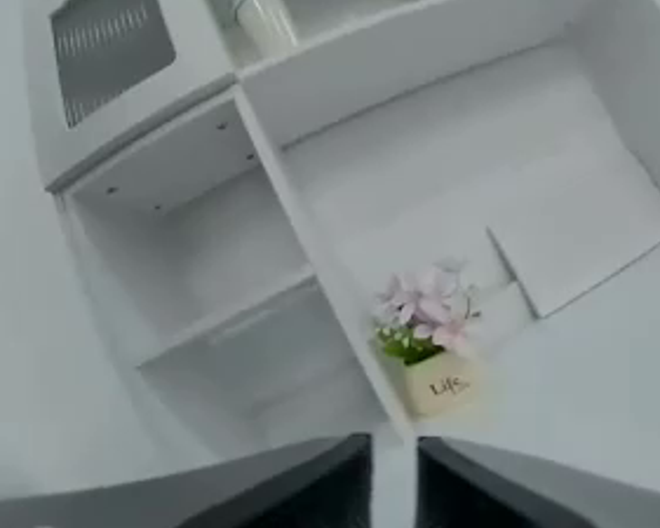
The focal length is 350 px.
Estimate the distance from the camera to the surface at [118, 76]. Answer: 42.2 cm
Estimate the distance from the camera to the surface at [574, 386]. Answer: 31.9 cm
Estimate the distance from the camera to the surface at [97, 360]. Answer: 49.8 cm
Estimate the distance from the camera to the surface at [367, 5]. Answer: 64.2 cm
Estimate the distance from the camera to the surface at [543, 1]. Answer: 44.5 cm
